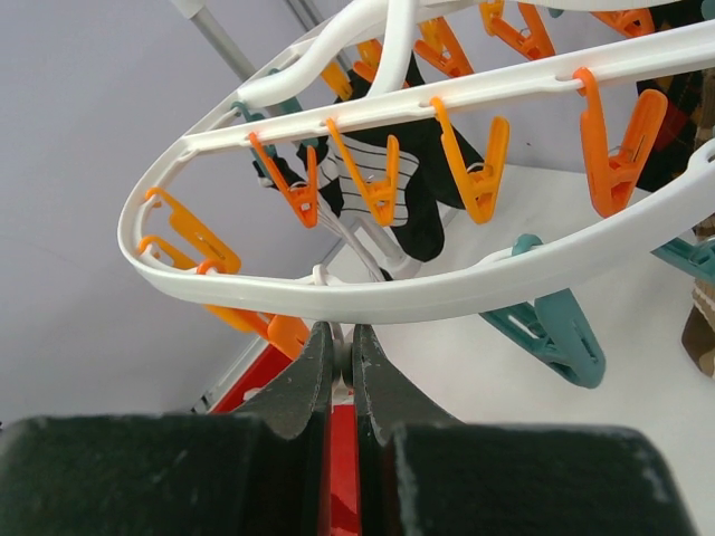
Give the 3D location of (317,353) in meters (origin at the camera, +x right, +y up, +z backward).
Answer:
(-0.010, -0.021, -0.111)

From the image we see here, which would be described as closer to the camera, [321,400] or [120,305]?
[321,400]

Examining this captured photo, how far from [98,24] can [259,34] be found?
243mm

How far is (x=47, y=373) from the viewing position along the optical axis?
703mm

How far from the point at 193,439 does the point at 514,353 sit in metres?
0.542

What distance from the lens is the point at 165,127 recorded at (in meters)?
0.697

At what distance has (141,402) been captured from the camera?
0.812 meters

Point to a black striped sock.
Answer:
[420,230]

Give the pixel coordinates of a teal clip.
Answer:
[553,328]

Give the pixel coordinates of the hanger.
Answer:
[447,294]

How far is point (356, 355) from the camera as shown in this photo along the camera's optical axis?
0.113 meters

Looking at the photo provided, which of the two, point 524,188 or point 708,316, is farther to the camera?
point 524,188

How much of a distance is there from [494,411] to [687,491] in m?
0.183

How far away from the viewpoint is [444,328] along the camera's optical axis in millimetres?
607

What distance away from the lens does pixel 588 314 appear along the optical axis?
0.508 metres

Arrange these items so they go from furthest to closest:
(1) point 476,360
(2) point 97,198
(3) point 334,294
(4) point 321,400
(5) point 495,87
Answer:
(2) point 97,198 → (1) point 476,360 → (5) point 495,87 → (3) point 334,294 → (4) point 321,400

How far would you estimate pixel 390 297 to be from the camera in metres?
0.135

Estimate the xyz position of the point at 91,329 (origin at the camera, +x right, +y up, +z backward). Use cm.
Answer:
(-44.4, -9.7, -72.2)

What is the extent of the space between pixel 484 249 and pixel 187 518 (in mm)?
659

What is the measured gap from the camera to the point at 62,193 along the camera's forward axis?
0.642 meters
